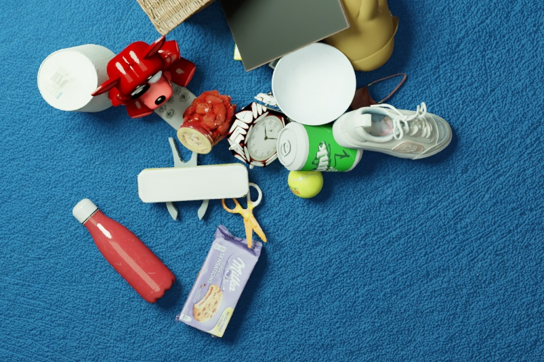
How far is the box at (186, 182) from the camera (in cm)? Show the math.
Endpoints: (138, 186), (248, 179)
Actual span ≈ 20.9 cm
Span in the image = √((248 − 138)² + (186 − 179)²) = 110 px
Focal length ≈ 620 px
Distance = focal length × actual span ÷ span in the image = 620 × 20.9 ÷ 110 = 117.8 cm
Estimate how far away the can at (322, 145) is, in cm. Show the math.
Endpoints: (276, 149), (362, 151)
Actual span ≈ 15.6 cm
Span in the image = √((362 − 276)² + (151 − 149)²) = 86 px
Distance = focal length × actual span ÷ span in the image = 620 × 15.6 ÷ 86 = 112.5 cm
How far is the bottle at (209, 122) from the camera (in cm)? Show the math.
Endpoints: (217, 90), (189, 149)
Actual span ≈ 12.1 cm
Span in the image = √((217 − 189)² + (149 − 90)²) = 65 px
Distance = focal length × actual span ÷ span in the image = 620 × 12.1 ÷ 65 = 115.4 cm
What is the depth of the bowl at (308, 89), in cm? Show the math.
Endpoints: (271, 84), (356, 84)
Actual span ≈ 15.2 cm
Span in the image = 356 − 271 = 85 px
Distance = focal length × actual span ÷ span in the image = 620 × 15.2 ÷ 85 = 110.9 cm
